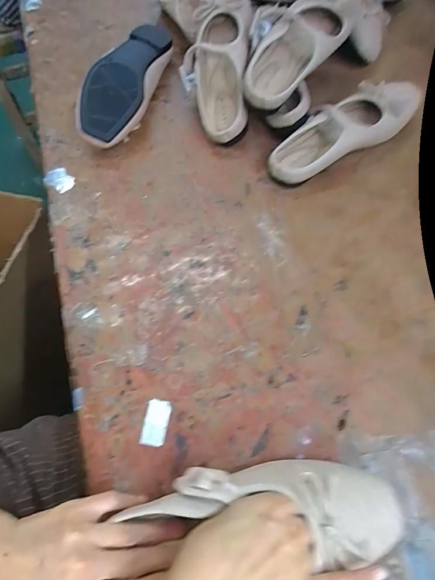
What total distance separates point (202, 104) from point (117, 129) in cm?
13.3

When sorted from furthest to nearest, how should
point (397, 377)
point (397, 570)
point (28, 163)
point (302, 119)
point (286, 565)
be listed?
1. point (28, 163)
2. point (302, 119)
3. point (397, 377)
4. point (397, 570)
5. point (286, 565)

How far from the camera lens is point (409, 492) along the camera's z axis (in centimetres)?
31.0

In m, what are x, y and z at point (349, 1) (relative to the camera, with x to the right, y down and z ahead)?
(0.172, -0.377, 0.455)

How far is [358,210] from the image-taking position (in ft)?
1.457

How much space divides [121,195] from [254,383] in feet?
0.963

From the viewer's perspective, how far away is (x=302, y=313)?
15.14 inches

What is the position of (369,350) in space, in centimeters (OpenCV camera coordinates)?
(16.1, 6.5, 36.5)

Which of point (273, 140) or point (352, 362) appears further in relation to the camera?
point (273, 140)

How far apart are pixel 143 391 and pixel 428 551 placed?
0.287 m

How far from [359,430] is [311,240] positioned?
0.715ft

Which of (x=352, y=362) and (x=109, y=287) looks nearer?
(x=352, y=362)

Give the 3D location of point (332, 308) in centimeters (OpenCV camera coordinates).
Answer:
(12.9, 2.0, 38.7)

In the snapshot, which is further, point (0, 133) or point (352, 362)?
point (0, 133)

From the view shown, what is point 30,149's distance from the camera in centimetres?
130.0

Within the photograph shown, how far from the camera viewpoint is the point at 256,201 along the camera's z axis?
0.451 meters

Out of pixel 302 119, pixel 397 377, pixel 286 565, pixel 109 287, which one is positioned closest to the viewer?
pixel 286 565

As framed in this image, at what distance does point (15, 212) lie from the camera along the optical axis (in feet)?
2.406

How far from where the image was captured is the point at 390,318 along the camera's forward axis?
382mm

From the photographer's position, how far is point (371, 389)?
1.139 ft

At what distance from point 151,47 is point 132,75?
0.272 feet

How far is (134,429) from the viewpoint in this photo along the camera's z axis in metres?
0.332

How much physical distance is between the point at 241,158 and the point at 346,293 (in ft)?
0.769
